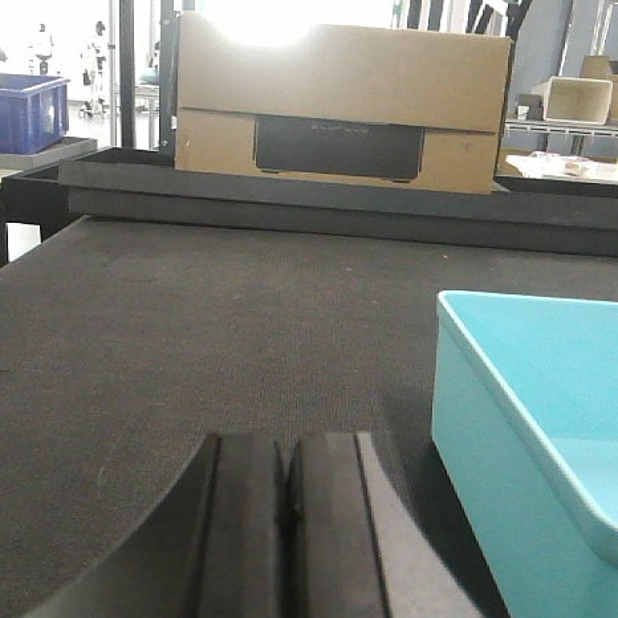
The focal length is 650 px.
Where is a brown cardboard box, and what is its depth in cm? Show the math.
Location: (352, 86)
Edge pixels: (178, 90), (502, 116)
Apparent size = √((502 - 178)² + (116 - 90)²) = 325 px
True size ≈ 46.4 cm
Distance = focal length × true size / apparent size = 650 × 46.4 / 325 = 92.8 cm
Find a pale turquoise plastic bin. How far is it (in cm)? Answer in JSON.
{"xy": [573, 427], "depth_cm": 45.8}
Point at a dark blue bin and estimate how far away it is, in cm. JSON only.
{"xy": [19, 118], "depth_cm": 142.1}
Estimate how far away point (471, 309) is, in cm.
43.6
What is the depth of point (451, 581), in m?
0.075
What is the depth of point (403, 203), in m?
0.942
